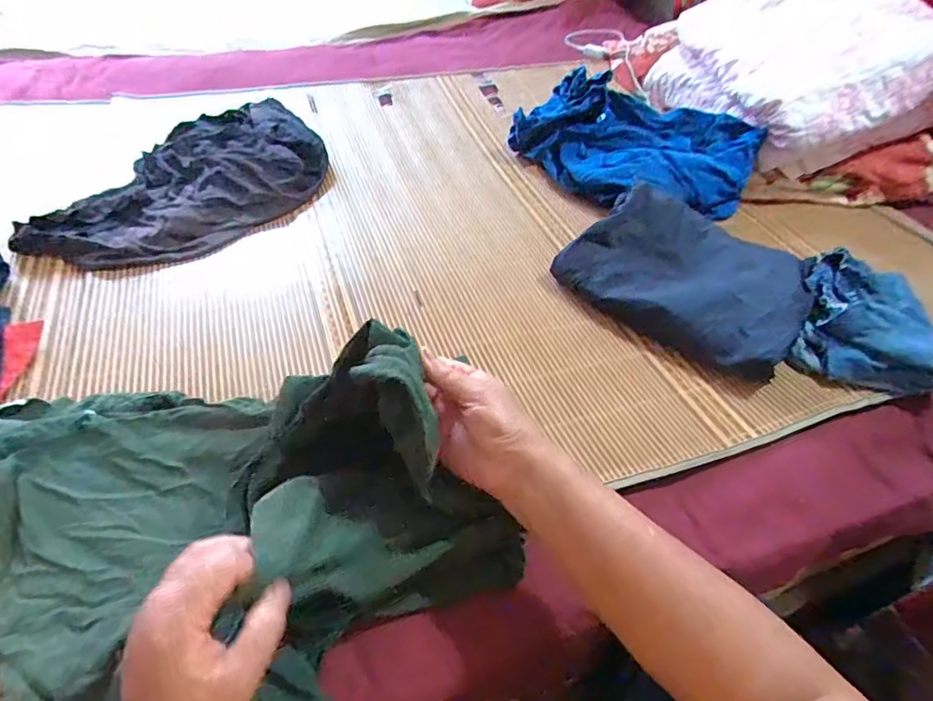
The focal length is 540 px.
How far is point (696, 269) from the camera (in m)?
0.668
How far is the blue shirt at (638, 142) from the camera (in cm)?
90.3
